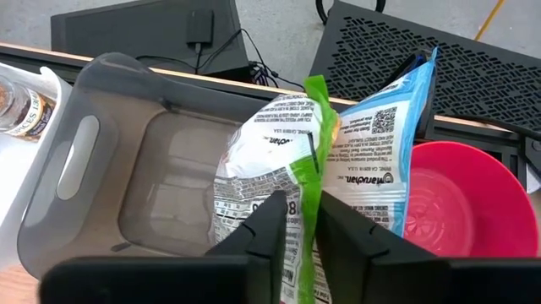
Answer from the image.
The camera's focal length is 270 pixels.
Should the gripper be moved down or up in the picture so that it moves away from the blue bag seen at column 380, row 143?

Down

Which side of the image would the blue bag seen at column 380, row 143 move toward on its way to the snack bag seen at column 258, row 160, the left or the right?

Left

